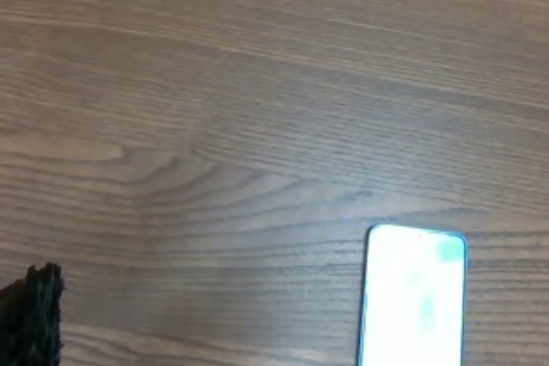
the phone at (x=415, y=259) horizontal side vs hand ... right
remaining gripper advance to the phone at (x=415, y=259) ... 0.245 meters
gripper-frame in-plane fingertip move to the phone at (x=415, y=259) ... right 0.064 meters / down 0.201 meters
